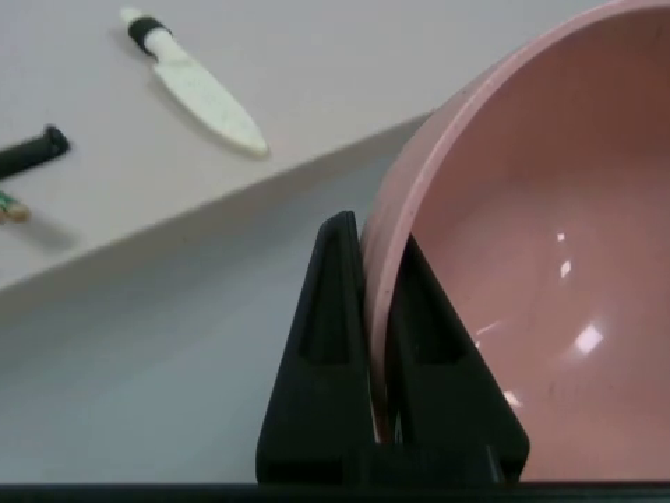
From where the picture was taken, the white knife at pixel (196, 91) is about 285 mm away.
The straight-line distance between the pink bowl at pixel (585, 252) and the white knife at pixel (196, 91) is 235 mm.
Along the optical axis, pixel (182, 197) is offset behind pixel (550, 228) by 61 mm.
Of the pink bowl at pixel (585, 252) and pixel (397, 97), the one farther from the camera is pixel (397, 97).
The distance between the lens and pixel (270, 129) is 271 mm.
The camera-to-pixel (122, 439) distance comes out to 261 mm.
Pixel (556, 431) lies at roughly 168 mm from the camera.
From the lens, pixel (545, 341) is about 175 mm away.
